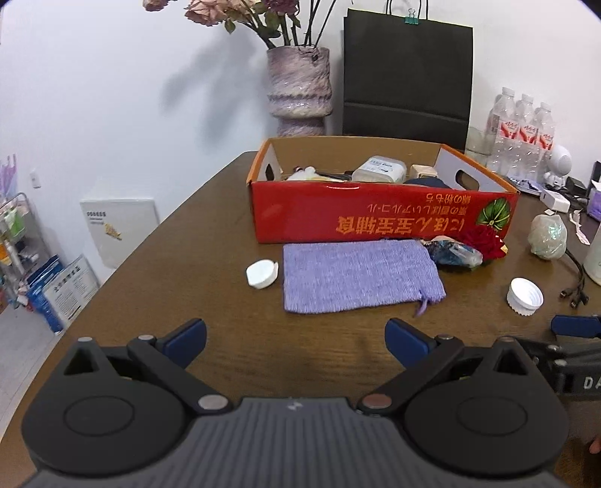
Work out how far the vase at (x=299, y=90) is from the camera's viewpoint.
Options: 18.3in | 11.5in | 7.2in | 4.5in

18.3in

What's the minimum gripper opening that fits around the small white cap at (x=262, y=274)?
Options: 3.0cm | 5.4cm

3.0cm

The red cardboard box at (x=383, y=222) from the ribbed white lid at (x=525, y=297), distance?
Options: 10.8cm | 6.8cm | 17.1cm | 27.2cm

17.1cm

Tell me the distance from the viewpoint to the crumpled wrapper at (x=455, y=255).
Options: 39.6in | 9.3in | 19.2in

9.3in

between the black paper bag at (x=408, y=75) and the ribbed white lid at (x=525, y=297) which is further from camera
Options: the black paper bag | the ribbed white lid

the black paper bag

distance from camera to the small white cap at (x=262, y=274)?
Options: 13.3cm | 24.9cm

24.9cm

